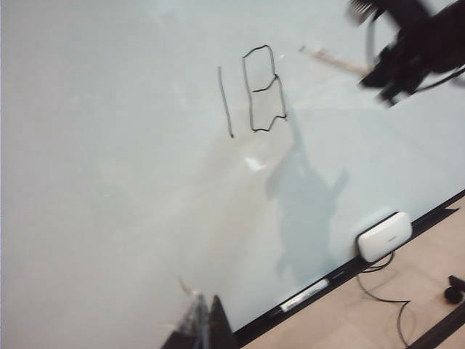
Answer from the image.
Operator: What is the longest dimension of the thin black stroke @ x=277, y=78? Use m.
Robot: 0.13
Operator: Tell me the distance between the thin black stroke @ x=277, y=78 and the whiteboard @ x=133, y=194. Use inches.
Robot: 12
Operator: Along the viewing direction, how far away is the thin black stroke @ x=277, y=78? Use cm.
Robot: 54
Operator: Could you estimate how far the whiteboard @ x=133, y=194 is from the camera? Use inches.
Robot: 19
